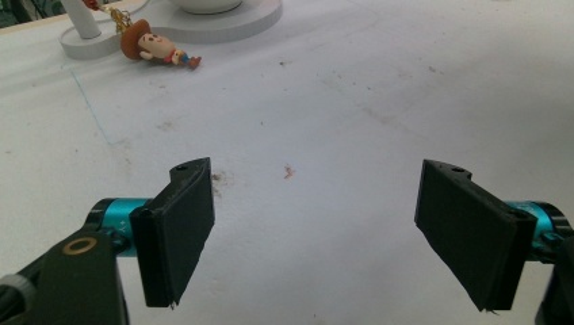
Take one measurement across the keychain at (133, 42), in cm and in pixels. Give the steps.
Physical size: about 3.8 cm
Endpoints: (126, 54), (147, 23)
Apparent size = sqrt((147 - 126)^2 + (54 - 23)^2) = 37 px
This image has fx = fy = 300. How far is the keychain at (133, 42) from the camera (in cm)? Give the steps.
Depth = focal length * physical size / apparent size = 300 * 3.8 / 37 = 30.8 cm
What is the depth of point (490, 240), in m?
0.071
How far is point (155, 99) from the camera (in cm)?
26.3
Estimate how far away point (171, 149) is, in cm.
21.9
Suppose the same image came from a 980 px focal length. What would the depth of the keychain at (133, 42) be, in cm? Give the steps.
Depth = focal length * physical size / apparent size = 980 * 3.8 / 37 = 100.6 cm
